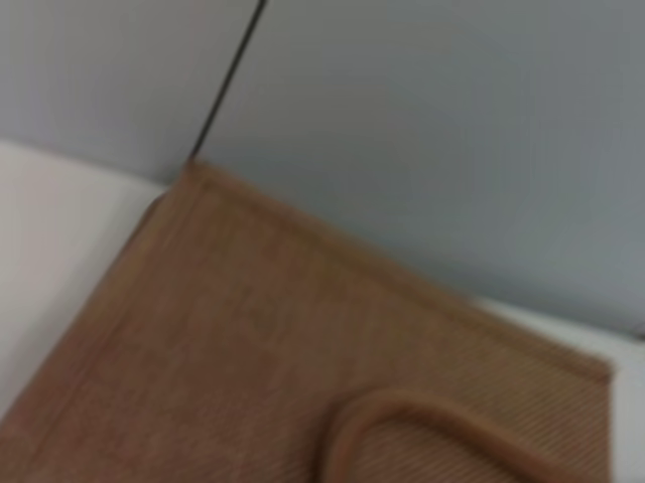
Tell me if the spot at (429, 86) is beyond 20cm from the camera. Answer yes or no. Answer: yes
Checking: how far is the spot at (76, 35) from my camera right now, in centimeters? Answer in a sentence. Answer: The distance from the camera to the spot at (76, 35) is 35.3cm.
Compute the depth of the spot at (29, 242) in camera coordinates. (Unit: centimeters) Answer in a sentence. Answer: Looking through the camera, the spot at (29, 242) is about 34.8cm away.
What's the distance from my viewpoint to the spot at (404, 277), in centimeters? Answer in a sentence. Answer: The distance from the camera to the spot at (404, 277) is 45.3cm.
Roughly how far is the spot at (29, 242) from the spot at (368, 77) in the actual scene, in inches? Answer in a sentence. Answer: Between the spot at (29, 242) and the spot at (368, 77), the distance is 8.5in.
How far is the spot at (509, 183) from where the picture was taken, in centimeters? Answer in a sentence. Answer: In camera coordinates, the spot at (509, 183) has a depth of 42.2cm.
